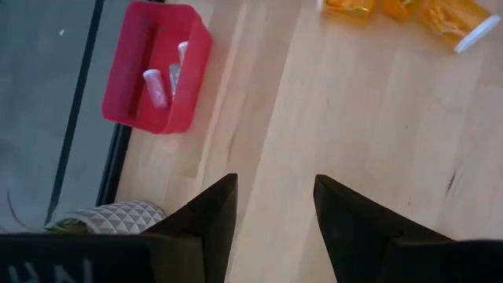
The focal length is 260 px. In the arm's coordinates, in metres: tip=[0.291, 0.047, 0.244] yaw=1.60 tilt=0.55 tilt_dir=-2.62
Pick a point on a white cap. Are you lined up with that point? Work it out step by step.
White cap: at (484, 27)
Spot straight below the gripper: (314, 181)
Offset right in the image ≈ 0.191 m
Offset up in the image ≈ 0.166 m
Image right, in the arm's axes = (cos(yaw), sin(yaw)) = (cos(1.60), sin(1.60)) = (-0.029, 1.000)
Image up, in the arm's axes = (-sin(yaw), cos(yaw)) = (-1.000, -0.029)
Move = offset right · image right + offset up · image up = 0.191 · (-0.029, 1.000) + 0.166 · (-1.000, -0.029) = (-0.172, 0.186) m
Goal = tip + move = (0.291, 0.047) + (-0.172, 0.186) = (0.119, 0.233) m
Length of the move = √((-0.172)² + 0.186²) = 0.253 m
Lined up (within 0.02 m)? 0.253 ≥ 0.02, so no
